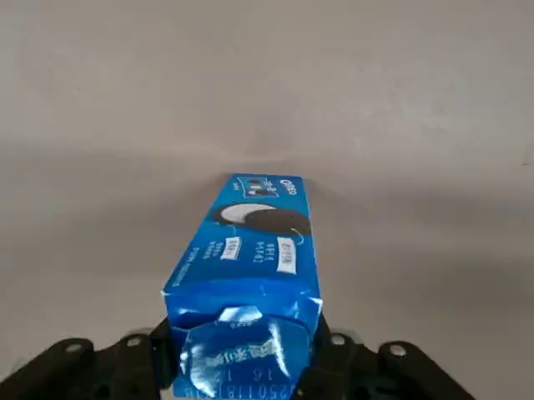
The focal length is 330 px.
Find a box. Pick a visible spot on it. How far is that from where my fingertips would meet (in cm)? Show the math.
Where the fingertips would meet: pixel (251, 309), depth: about 15.6 cm
Box: pixel (242, 295), depth: about 10.8 cm
Ahead = object depth - fingertip depth = 10.8 - 15.6 = -4.8 cm
Right of the fingertips: about 0.0 cm
Down from the fingertips: about -2.0 cm
Distance = sqrt(ahead^2 + right^2 + down^2) = sqrt((-4.8)^2 + 0.0^2 + (-2.0)^2) = 5.2 cm
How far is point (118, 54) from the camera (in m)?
0.262
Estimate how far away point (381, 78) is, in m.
0.284
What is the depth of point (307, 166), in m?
0.294
